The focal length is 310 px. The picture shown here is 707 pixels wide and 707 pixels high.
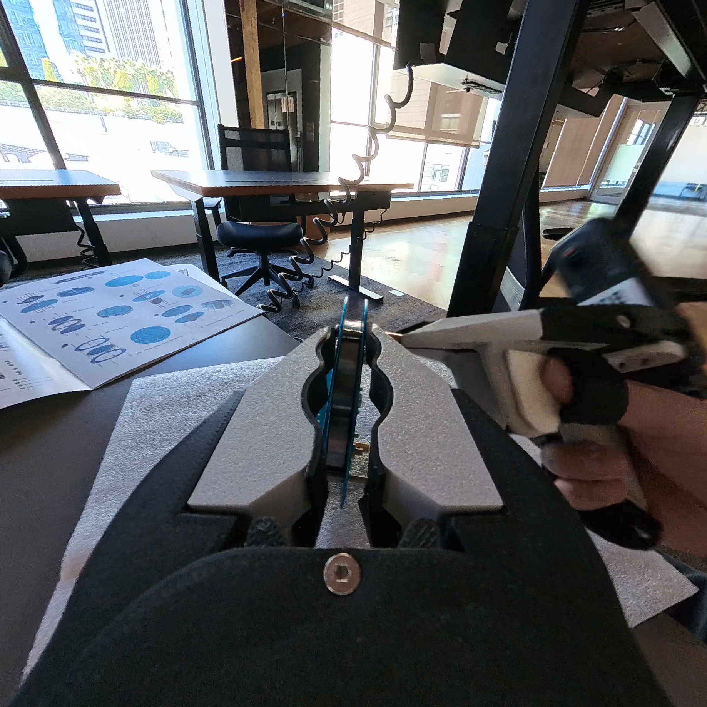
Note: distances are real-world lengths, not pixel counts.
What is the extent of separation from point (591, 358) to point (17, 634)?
0.291 m

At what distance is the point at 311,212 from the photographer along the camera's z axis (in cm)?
153.5

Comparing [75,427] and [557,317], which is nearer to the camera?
[557,317]

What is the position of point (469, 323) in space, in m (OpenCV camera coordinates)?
(0.056, -0.014, 0.149)

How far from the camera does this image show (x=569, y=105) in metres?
0.959

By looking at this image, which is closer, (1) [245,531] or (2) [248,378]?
(1) [245,531]

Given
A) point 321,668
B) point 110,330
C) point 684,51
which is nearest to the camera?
point 321,668

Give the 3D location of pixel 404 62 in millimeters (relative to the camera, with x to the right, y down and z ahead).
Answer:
(103, -586, 632)

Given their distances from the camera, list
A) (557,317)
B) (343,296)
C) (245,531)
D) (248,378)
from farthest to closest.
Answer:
(343,296), (248,378), (557,317), (245,531)

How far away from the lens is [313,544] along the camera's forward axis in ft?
0.566

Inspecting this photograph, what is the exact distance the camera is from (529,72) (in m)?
0.430

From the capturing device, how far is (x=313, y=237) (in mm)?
3474

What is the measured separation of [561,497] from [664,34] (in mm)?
953

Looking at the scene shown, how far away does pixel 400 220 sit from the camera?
491.4 cm

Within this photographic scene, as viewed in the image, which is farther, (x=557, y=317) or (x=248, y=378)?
(x=248, y=378)

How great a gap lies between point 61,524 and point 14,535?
21mm

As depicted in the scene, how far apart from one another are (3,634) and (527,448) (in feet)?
1.038

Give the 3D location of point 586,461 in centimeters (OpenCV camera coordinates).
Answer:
(11.6, 5.3, 15.4)

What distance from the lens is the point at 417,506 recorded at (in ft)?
0.215

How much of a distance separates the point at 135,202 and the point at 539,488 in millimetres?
3720

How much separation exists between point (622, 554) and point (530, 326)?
15.0 centimetres

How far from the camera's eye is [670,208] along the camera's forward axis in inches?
188.17

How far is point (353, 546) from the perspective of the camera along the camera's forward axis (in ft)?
0.574
